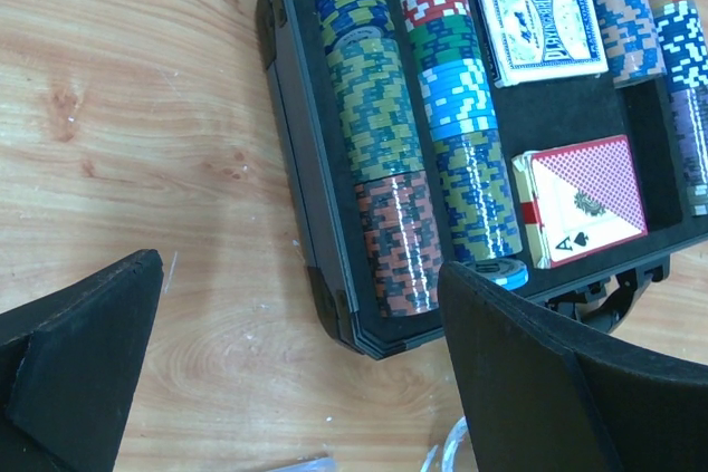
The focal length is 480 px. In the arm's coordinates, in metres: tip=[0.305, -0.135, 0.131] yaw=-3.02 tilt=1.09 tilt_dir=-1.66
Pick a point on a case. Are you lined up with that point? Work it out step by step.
Case: at (580, 106)
Where the gripper would land, going straight down: (217, 278)
Error right in the image ≈ 0.212 m
Error up in the image ≈ 0.111 m
Image right, in the arm's axes = (cos(yaw), sin(yaw)) = (cos(-3.02), sin(-3.02)) = (-0.993, -0.121)
Image up, in the arm's axes = (-sin(yaw), cos(yaw)) = (0.121, -0.993)
Move = error right · image right + error up · image up = 0.212 · (-0.993, -0.121) + 0.111 · (0.121, -0.993) = (-0.197, -0.136) m
Target = tip + move = (0.305, -0.135) + (-0.197, -0.136) = (0.108, -0.271) m
Length of the move = √((-0.197)² + (-0.136)²) = 0.239 m
Lined up (within 0.02 m)? 0.239 ≥ 0.02, so no
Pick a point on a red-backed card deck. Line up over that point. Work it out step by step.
Red-backed card deck: at (576, 181)
Where the gripper would land, going straight down: (217, 278)
Error right in the image ≈ 0.194 m
Error up in the image ≈ 0.060 m
Image right, in the arm's axes = (cos(yaw), sin(yaw)) = (cos(-3.02), sin(-3.02)) = (-0.993, -0.121)
Image up, in the arm's axes = (-sin(yaw), cos(yaw)) = (0.121, -0.993)
Move = error right · image right + error up · image up = 0.194 · (-0.993, -0.121) + 0.060 · (0.121, -0.993) = (-0.185, -0.083) m
Target = tip + move = (0.305, -0.135) + (-0.185, -0.083) = (0.120, -0.218) m
Length of the move = √((-0.185)² + (-0.083)²) = 0.203 m
Already lined up (within 0.02 m)? 0.203 ≥ 0.02, so no
